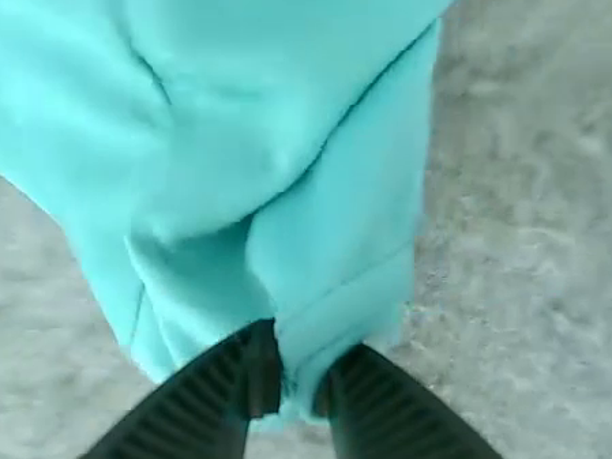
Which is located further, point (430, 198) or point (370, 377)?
point (430, 198)

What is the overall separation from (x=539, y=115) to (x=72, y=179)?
152 millimetres

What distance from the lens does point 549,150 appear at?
204 millimetres

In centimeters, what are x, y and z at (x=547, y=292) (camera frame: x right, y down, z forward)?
(8.5, 2.2, 21.5)

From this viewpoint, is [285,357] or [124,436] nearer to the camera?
[124,436]

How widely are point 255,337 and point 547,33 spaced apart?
140 millimetres

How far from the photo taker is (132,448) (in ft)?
0.307

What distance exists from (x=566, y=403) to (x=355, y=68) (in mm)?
147

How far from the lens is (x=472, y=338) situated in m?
0.220

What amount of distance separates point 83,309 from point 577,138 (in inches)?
7.23

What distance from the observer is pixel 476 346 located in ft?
0.725

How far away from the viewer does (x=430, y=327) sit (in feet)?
0.724

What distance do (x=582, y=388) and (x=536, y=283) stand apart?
4.4cm

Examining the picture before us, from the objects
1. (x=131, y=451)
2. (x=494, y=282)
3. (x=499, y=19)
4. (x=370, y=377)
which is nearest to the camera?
(x=131, y=451)

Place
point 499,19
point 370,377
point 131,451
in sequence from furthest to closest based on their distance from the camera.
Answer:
point 499,19 > point 370,377 > point 131,451

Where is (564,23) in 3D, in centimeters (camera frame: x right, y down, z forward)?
(8.2, -6.5, 19.4)

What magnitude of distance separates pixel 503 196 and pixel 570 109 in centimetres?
3.5

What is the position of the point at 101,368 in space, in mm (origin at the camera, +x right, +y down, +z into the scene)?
(-77, 52, 233)

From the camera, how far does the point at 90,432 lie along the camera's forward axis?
240 millimetres

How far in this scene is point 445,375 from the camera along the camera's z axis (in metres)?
0.224

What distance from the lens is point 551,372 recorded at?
0.221 m

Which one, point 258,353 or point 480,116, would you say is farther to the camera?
point 480,116

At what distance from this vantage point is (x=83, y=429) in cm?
23.9
